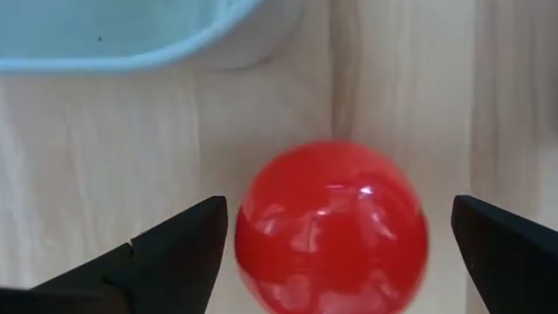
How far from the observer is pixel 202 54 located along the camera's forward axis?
12.3 centimetres

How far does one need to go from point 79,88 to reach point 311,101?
3.23 inches

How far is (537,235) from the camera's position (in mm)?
74

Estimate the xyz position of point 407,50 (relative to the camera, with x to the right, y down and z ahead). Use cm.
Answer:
(4.3, -3.5, 11.6)

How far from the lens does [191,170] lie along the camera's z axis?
5.21 inches

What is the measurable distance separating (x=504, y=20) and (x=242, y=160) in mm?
99

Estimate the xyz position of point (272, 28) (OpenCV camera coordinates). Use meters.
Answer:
(-0.002, -0.042, 0.119)

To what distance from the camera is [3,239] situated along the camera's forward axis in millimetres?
146

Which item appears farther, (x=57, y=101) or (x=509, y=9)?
(x=57, y=101)

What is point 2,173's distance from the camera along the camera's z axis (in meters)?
0.142

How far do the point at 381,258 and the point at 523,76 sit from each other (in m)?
0.080

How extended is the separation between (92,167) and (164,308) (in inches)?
3.22

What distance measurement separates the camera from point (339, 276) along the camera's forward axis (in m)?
0.088

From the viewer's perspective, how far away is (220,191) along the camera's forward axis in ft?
0.433

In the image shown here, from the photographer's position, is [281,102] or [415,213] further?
[281,102]

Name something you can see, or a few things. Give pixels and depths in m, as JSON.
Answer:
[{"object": "red ball", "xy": [332, 236], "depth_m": 0.088}, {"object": "tub wall", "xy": [229, 43], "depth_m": 0.121}]

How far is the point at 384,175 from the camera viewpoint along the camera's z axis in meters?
0.095
